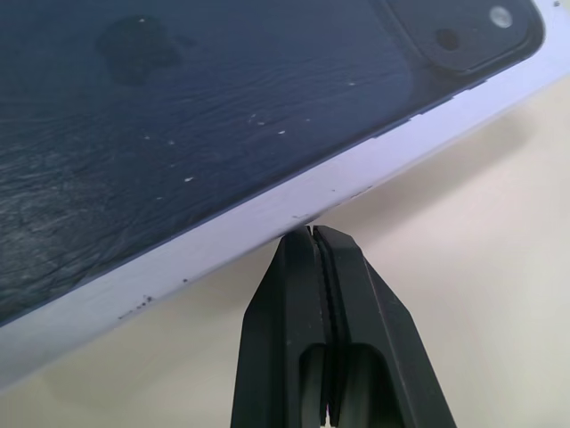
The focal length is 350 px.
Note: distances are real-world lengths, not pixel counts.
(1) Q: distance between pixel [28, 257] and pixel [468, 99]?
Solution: Around 4.5 inches.
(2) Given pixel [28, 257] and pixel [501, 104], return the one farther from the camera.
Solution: Pixel [501, 104].
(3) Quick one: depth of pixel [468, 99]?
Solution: Around 3.7 inches.
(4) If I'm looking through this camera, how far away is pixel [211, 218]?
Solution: Around 3.0 inches.
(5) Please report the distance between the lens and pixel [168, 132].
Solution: Around 3.3 inches.
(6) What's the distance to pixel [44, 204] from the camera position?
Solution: Around 3.0 inches.
